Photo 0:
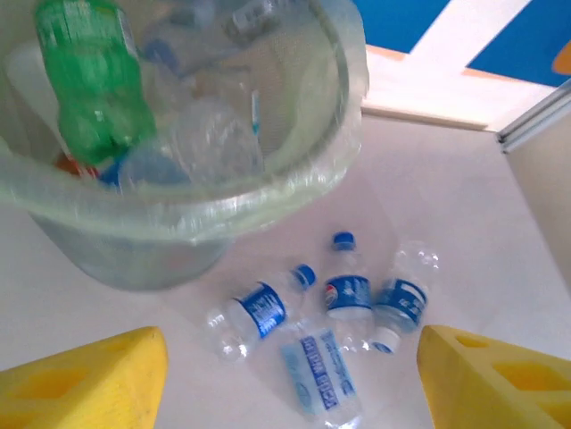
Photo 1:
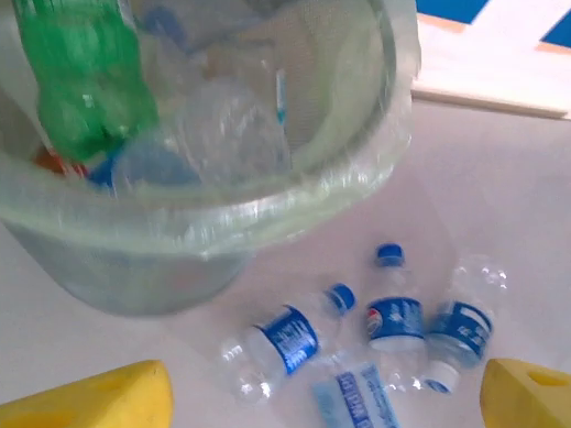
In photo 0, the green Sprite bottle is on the left.
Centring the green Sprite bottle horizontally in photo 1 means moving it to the right.
